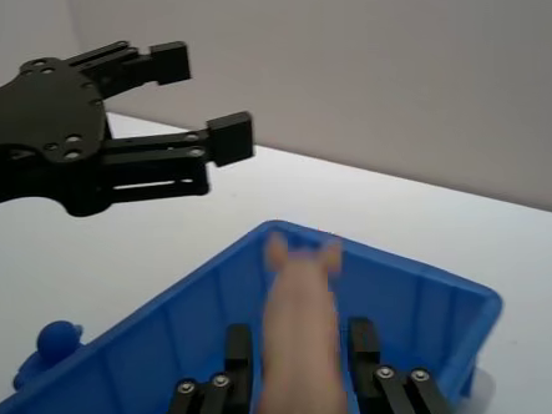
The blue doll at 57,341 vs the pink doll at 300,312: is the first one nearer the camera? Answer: No
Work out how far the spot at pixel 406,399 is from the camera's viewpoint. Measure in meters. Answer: Roughly 0.131 m.
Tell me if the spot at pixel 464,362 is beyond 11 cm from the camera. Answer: Yes
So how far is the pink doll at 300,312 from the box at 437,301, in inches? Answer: The distance is about 7.4 in.
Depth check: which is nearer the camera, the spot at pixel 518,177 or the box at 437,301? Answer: That would be the box at 437,301.
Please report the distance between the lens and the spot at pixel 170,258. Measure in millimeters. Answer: 475 mm or so.
